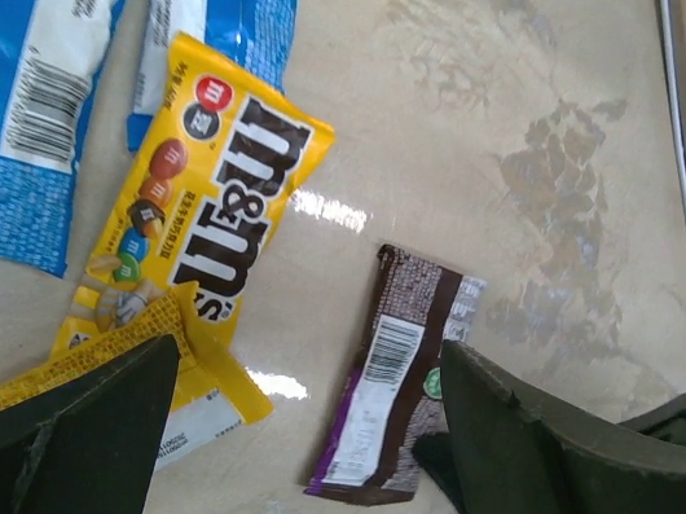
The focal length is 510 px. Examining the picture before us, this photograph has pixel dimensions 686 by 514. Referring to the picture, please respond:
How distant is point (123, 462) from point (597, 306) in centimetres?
30.9

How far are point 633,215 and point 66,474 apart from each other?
1.171ft

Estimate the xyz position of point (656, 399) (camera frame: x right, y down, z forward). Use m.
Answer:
(0.235, 0.107, 0.377)

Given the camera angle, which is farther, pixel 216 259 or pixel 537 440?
pixel 216 259

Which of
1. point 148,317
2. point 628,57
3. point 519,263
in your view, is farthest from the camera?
point 628,57

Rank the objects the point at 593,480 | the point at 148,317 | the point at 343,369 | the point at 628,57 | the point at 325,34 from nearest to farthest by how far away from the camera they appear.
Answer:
the point at 593,480 → the point at 148,317 → the point at 325,34 → the point at 343,369 → the point at 628,57

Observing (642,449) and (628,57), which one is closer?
(642,449)

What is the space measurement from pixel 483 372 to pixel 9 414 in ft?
0.306

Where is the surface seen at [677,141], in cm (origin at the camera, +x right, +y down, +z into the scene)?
(23.2, -8.0, 35.1)

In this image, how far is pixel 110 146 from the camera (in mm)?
182

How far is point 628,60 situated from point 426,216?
0.602ft

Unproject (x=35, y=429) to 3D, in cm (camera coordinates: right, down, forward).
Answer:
(-4.9, 2.7, 7.8)

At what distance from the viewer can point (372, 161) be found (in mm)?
236

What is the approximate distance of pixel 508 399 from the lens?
0.096 m

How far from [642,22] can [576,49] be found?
0.066m

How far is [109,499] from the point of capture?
0.100 m

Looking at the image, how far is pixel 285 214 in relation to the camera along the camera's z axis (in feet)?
0.715

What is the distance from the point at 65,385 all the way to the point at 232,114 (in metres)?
0.107

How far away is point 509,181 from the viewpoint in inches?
11.03

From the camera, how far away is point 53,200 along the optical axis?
0.157 metres

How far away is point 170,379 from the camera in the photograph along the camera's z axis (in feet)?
0.457

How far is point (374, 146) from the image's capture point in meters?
0.237

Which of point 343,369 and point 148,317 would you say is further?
point 343,369
